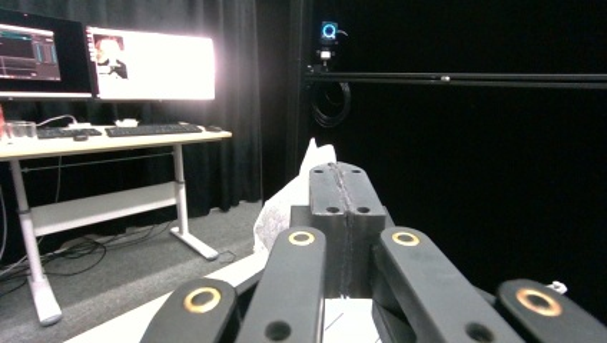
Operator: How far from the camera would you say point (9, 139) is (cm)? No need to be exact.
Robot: 108
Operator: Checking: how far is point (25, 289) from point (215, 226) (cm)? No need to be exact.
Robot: 101
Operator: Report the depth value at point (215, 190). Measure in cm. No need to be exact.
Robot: 238
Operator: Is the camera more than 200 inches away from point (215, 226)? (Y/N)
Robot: N
